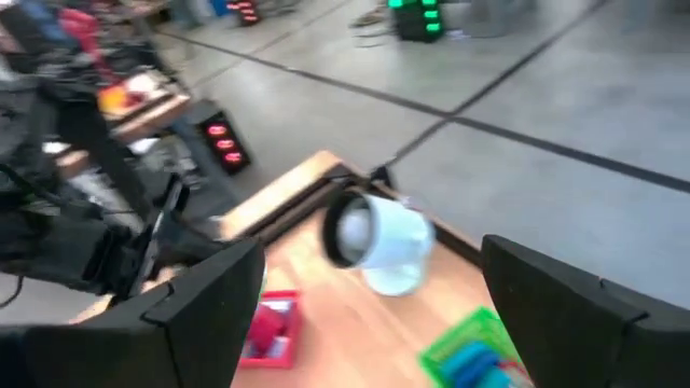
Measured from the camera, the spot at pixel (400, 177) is 2092 mm away.
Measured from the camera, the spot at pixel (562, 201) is 1617 mm away.
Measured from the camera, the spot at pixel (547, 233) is 1521 mm away.
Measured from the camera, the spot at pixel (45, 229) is 284 mm away.
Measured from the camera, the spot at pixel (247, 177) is 2648 mm away.
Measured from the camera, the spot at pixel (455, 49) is 3131 mm away.
